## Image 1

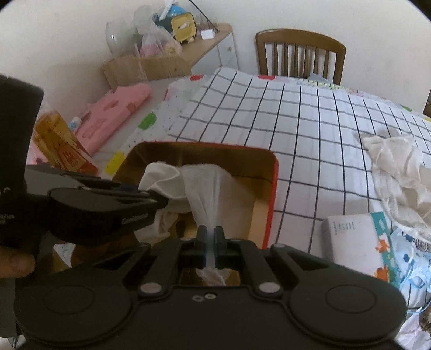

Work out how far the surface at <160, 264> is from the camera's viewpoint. 7.0 cm.
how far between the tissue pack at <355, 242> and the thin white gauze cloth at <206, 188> 16.1 cm.
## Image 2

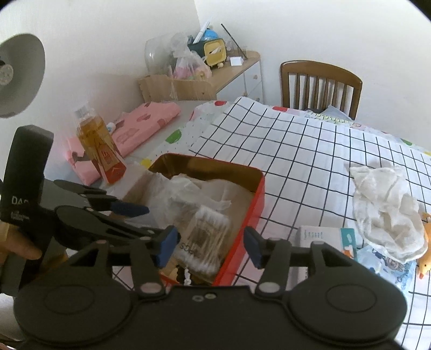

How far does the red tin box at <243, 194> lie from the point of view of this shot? 28.3 cm.
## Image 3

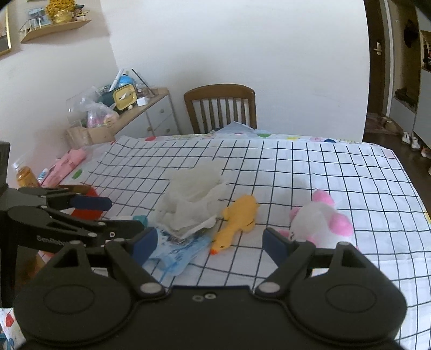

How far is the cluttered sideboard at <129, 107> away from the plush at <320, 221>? 112.8 cm.
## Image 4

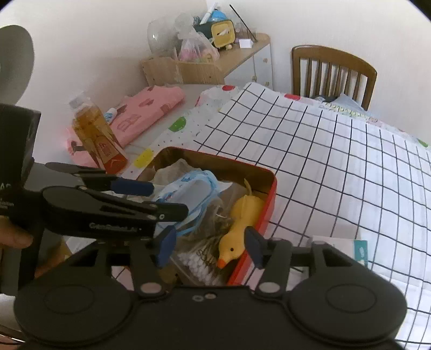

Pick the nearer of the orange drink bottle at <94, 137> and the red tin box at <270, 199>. The red tin box.
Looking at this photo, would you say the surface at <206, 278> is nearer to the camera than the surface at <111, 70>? Yes.
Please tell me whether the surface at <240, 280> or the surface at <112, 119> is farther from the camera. The surface at <112, 119>.
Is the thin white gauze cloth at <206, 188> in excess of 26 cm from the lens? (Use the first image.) No.
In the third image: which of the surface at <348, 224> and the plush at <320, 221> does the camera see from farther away The plush at <320, 221>.
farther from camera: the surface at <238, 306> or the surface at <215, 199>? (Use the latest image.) The surface at <215, 199>.
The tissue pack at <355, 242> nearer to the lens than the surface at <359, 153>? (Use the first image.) Yes.
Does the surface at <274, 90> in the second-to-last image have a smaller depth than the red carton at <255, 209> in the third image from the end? No.
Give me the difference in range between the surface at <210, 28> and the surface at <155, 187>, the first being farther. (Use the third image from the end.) 62.5 cm.
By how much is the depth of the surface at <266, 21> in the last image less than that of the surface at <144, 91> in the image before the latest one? 34.9 cm.
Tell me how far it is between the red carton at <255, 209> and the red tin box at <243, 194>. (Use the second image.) 4.4 cm.
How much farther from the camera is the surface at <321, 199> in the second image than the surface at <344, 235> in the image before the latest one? 11.5 cm.
